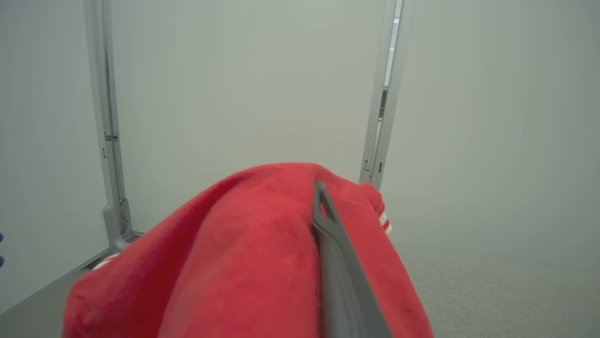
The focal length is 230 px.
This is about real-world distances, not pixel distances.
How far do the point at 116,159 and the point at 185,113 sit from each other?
1.175 ft

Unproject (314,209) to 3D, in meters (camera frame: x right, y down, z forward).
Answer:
(0.006, 0.016, 0.091)

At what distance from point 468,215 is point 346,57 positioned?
698 mm

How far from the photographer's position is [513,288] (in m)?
0.412

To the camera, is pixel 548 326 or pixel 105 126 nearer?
pixel 548 326

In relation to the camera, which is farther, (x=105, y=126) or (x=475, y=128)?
(x=105, y=126)

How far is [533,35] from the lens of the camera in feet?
2.167

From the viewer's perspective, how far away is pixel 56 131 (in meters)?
0.649

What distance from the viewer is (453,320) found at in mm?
346

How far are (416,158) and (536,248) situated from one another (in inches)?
22.47

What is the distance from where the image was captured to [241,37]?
76.9 centimetres

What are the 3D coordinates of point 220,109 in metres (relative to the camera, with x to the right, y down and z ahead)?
(-0.285, -0.213, 0.834)

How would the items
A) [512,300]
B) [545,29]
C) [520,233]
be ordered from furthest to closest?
[520,233], [545,29], [512,300]

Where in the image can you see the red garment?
[244, 263]

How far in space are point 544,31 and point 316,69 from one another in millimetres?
709

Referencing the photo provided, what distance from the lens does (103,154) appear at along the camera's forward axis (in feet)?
2.662

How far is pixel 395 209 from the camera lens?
0.837 metres

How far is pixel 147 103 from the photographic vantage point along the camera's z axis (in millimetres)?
859
